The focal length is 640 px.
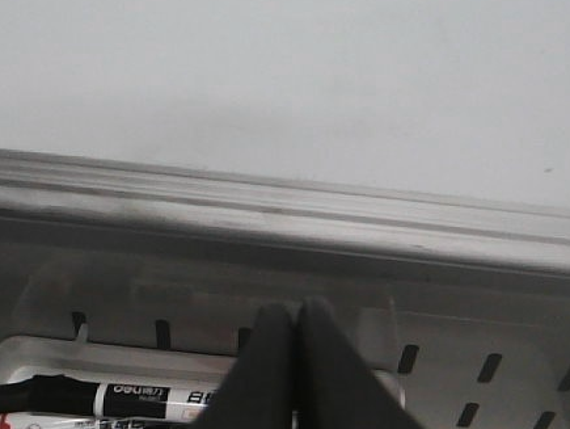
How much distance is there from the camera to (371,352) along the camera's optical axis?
1.039 ft

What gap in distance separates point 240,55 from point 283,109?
22 millimetres

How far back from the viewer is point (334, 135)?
0.201m

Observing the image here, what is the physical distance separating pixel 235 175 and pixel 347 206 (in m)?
0.037

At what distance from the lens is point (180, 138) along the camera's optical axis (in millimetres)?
203

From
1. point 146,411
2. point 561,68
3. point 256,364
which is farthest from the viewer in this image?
point 146,411

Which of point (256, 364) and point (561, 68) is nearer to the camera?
point (256, 364)

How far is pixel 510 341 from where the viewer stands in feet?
0.979

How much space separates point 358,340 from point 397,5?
170mm

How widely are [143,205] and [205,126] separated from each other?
31 millimetres

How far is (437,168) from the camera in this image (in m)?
0.201

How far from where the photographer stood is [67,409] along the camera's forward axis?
1.002ft

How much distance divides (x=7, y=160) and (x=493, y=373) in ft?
0.785

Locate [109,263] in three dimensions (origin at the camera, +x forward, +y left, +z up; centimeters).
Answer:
(28.7, 7.7, -2.1)

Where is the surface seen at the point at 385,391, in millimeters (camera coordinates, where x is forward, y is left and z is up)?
(85, -13, -23)

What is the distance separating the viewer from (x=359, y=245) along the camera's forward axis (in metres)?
0.200

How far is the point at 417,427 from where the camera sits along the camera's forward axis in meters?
0.077

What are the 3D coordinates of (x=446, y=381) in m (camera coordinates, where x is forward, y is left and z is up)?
(0.325, -0.080, -0.083)

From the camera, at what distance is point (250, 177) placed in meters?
0.203

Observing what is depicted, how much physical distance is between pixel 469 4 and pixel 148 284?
0.597 ft

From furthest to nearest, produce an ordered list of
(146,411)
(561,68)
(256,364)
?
(146,411), (561,68), (256,364)

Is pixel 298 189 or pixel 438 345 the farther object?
pixel 438 345

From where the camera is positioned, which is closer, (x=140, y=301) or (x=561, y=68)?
(x=561, y=68)
